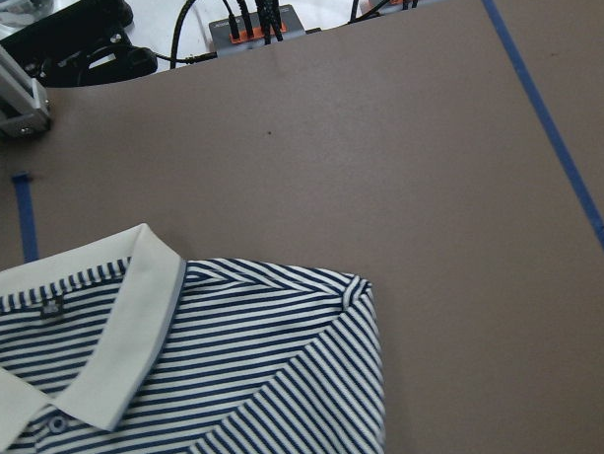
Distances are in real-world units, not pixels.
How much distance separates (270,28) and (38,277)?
319 millimetres

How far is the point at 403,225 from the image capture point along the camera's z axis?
1.097 feet

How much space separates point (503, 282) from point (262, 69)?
24.7cm

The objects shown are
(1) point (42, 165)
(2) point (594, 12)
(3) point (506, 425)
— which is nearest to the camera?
(3) point (506, 425)

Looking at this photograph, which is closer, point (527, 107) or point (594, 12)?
point (527, 107)

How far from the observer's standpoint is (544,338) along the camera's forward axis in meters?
0.312

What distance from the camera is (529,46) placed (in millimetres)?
381

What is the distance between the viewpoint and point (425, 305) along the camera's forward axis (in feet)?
1.044

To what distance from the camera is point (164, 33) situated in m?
0.501

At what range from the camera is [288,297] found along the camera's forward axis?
31.5cm

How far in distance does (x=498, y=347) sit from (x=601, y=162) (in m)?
0.171

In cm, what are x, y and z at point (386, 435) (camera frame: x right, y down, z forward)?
(5.5, 13.5, 29.6)

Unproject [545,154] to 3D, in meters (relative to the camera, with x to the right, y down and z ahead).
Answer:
(0.190, -0.056, 0.352)

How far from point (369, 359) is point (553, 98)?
258 mm

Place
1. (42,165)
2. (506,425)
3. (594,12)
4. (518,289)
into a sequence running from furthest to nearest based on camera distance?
(594,12) > (42,165) > (518,289) > (506,425)

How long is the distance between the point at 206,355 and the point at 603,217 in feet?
1.002

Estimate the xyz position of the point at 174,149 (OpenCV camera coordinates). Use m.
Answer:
(-0.097, -0.059, 0.350)

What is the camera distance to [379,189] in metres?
0.342

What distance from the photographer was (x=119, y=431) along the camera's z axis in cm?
29.0

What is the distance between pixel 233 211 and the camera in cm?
33.6

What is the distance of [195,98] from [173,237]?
0.114 meters

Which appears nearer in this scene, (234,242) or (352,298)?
(352,298)
